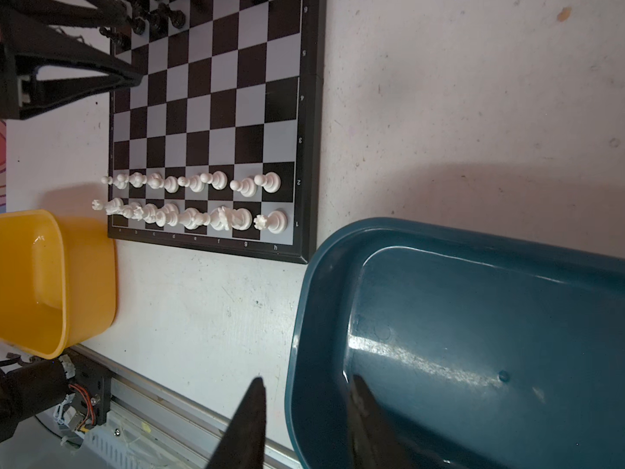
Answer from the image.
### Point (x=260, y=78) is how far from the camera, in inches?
Around 9.8 in.

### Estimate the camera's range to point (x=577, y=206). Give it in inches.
Around 7.0 in.

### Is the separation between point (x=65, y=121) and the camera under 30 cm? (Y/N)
N.

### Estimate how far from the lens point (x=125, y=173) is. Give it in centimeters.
Around 33.4 cm.

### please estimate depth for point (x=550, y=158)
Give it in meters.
Around 0.181 m.

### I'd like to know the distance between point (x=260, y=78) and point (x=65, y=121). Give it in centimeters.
Around 37.3 cm.

